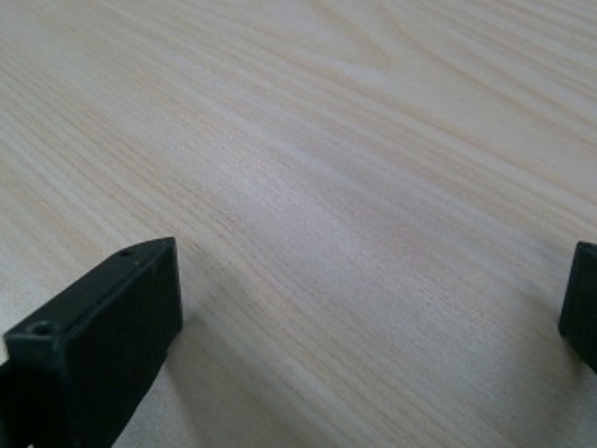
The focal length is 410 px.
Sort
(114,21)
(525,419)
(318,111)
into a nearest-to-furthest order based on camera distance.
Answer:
(525,419) → (318,111) → (114,21)

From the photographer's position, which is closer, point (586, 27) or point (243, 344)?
point (243, 344)

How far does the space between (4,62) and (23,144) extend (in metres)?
0.04

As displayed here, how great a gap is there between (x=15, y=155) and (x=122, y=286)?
3.65 inches

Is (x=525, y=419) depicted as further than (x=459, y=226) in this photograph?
No

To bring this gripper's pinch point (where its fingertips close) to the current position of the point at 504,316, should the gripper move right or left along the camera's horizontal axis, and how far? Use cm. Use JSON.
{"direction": "right", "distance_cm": 3.3}

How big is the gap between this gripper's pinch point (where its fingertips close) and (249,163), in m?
0.04

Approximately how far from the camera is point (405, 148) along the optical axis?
0.12m

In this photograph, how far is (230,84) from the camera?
0.449ft

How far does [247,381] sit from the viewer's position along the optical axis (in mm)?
94

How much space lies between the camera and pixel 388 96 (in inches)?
5.13

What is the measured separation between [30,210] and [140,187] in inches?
1.21

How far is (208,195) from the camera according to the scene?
4.63 inches

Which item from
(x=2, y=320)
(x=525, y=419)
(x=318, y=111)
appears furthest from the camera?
(x=318, y=111)

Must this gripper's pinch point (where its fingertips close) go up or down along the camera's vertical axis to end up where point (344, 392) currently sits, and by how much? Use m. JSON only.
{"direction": "down", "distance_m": 0.032}

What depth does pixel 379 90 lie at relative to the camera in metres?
0.13

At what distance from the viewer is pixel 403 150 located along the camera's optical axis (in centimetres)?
12.0

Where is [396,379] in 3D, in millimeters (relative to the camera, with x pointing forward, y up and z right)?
(91, -36, 22)

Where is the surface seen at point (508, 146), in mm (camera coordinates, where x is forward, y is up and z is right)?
(118, 24, 64)

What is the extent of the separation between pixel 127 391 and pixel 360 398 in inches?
1.92

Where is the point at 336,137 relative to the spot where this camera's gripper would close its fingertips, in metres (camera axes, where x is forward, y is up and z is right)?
(0.013, 0.033, -0.006)

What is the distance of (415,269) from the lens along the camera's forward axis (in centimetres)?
10.3

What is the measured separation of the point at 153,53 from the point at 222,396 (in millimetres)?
117

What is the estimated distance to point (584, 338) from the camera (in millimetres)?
75

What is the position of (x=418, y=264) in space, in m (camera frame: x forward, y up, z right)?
(0.103, -0.010, 0.031)

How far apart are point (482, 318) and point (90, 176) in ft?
0.38

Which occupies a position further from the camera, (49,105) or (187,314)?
(49,105)
